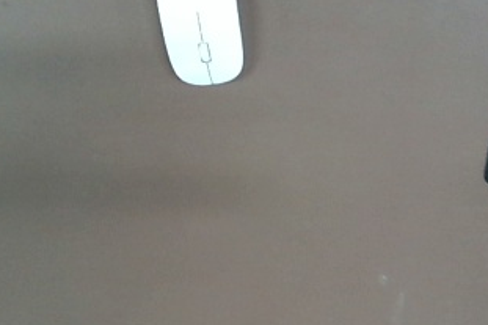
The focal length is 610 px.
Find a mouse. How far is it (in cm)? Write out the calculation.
Location: (196, 8)
Edges: (157, 14), (238, 2)
Span in pixels = √((238 − 157)² + (14 − 2)²) = 82 px
True span ≈ 6.2 cm
Depth = focal length × true span ÷ span in pixels = 610 × 6.2 ÷ 82 = 46.1 cm
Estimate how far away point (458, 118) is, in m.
0.49
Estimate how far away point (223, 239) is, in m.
0.52
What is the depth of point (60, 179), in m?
0.51
